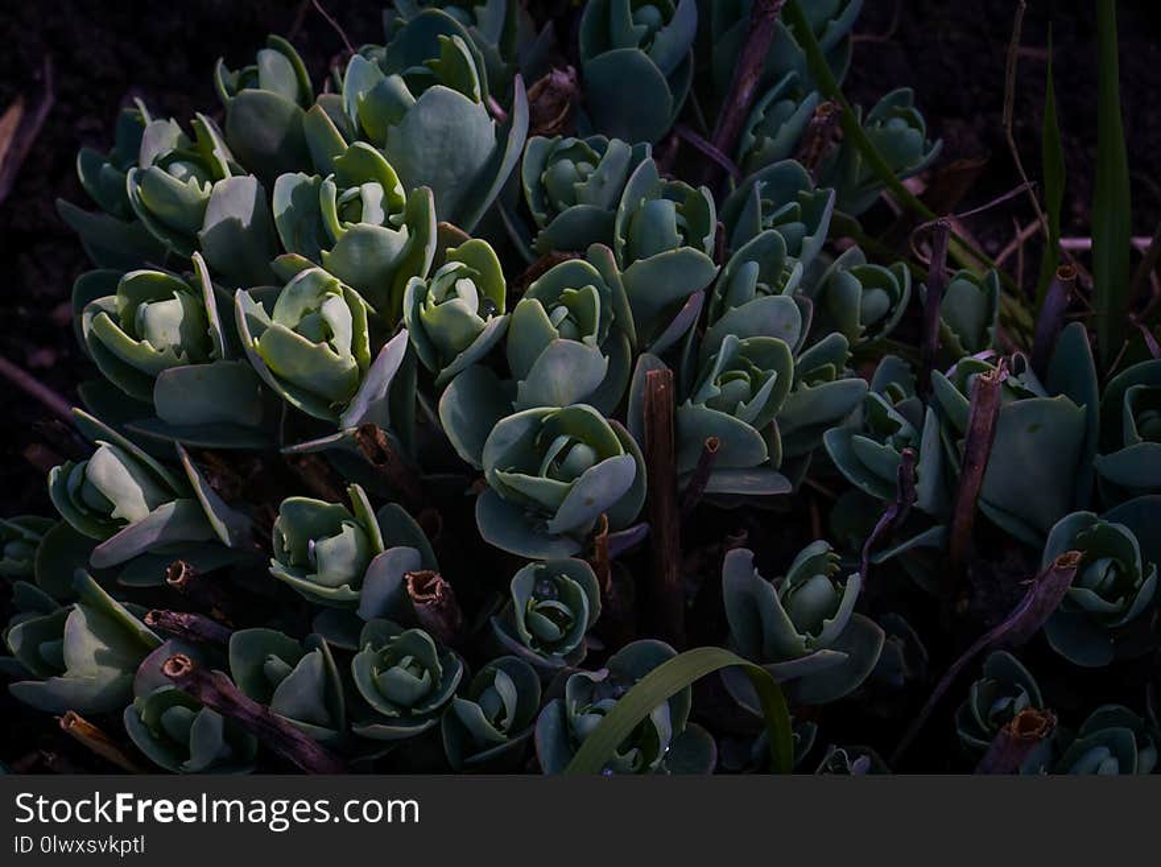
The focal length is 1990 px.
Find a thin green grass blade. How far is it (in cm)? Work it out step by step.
Location: (1052, 181)
Edge pixels: (1038, 308), (1049, 31)
Size in pixels = sqrt((1049 - 1038)^2 + (308 - 31)^2) = 277 px
Real size: about 7.4 cm
Depth = focal length * real size / size in pixels = 1990 * 7.4 / 277 = 53.2 cm
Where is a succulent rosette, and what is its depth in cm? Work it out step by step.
Location: (437, 116)
Edge pixels: (392, 40), (490, 206)
Size in pixels = sqrt((490 - 392)^2 + (206 - 40)^2) = 193 px
Real size: about 4.8 cm
Depth = focal length * real size / size in pixels = 1990 * 4.8 / 193 = 49.5 cm
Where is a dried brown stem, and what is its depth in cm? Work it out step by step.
Location: (664, 506)
Edge pixels: (656, 371), (674, 645)
Size in pixels = sqrt((674 - 656)^2 + (645 - 371)^2) = 275 px
Real size: about 6.7 cm
Depth = focal length * real size / size in pixels = 1990 * 6.7 / 275 = 48.5 cm
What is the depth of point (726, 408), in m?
0.476
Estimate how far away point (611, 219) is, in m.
0.502
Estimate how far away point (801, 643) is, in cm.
46.1
